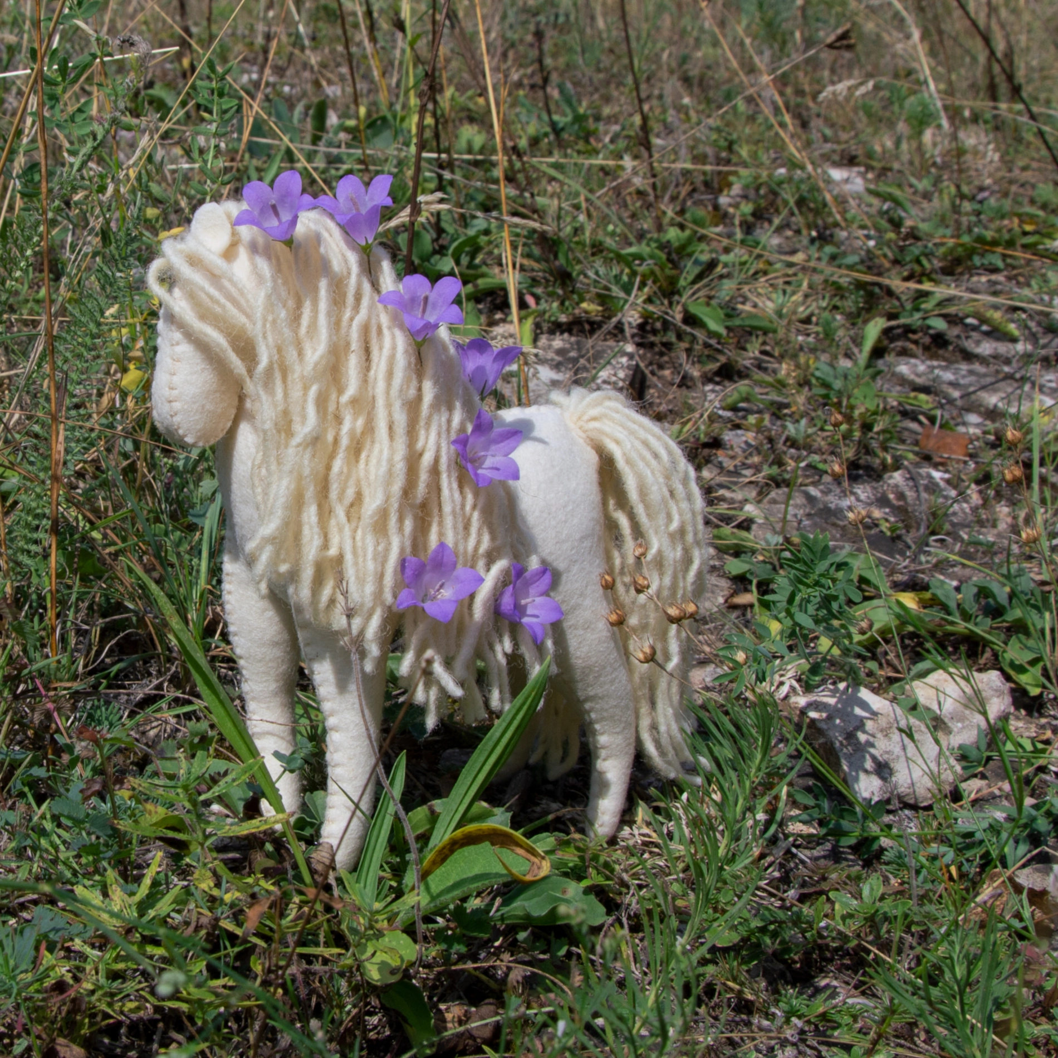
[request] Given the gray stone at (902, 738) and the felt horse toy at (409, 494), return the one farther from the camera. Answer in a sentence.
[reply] Between the gray stone at (902, 738) and the felt horse toy at (409, 494), the more distant from the lens is the gray stone.
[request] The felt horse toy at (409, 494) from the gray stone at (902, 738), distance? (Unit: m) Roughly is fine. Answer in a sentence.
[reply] The 3D distance between the felt horse toy at (409, 494) and the gray stone at (902, 738) comes to 0.22 m.
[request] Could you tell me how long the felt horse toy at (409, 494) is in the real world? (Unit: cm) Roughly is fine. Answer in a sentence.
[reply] Tip to tip, the felt horse toy at (409, 494) measures about 20 cm.
